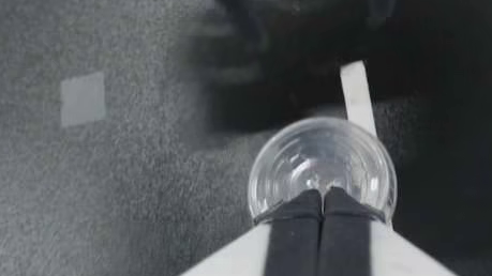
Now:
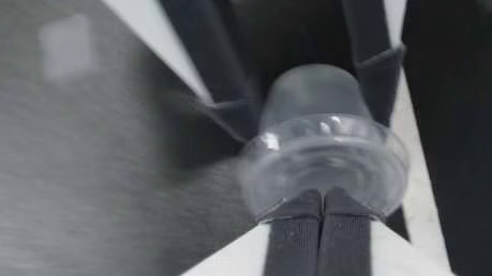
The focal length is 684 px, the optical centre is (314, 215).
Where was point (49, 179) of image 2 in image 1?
[54, 214]
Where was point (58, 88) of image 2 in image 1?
[68, 133]
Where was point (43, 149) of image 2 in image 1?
[50, 187]
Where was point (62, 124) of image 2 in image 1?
[70, 166]
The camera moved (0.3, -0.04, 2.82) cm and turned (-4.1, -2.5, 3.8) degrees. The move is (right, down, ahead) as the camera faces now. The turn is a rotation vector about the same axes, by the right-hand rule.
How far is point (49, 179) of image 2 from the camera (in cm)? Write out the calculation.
Match in image 1: (54, 214)
Lens distortion: small
Corrected for the turn = (54, 214) rotated by (4.1, 2.5, -3.8) degrees = (86, 181)
Shift in x = 86 - 49 = 37 px
Pixels from centre = 86 - 314 = -228 px
Depth = (focal length × move right - pixels from centre × move ahead) / shift = (684 × 0.3 - (-228) × 2.82) / 37 = (205.2 - (-642.96)) / 37 = 848.16 / 37 = 22.9 cm
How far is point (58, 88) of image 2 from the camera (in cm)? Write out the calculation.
Match in image 1: (68, 133)
Lens distortion: small
Corrected for the turn = (68, 133) rotated by (4.1, 2.5, -3.8) degrees = (92, 100)
Shift in x = 92 - 58 = 34 px
Pixels from centre = 92 - 314 = -222 px
Depth = (focal length × move right - pixels from centre × move ahead) / shift = (684 × 0.3 - (-222) × 2.82) / 34 = (205.2 - (-626.04)) / 34 = 831.24 / 34 = 24.4 cm
